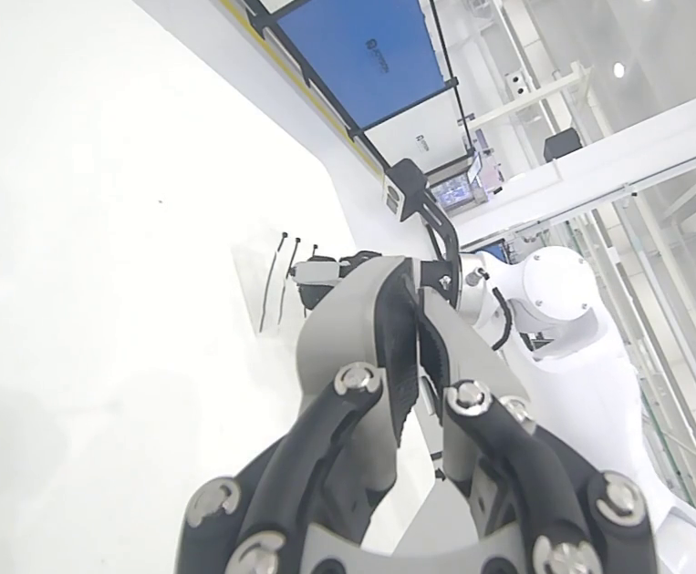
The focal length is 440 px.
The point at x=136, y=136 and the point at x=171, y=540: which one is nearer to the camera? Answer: the point at x=171, y=540
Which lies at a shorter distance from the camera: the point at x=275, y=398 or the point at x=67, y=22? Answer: the point at x=67, y=22
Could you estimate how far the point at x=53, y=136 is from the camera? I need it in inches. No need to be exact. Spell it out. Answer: eleven inches
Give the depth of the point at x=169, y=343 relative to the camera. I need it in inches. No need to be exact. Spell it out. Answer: thirteen inches
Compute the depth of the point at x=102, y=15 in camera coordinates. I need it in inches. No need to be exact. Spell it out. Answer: fourteen inches
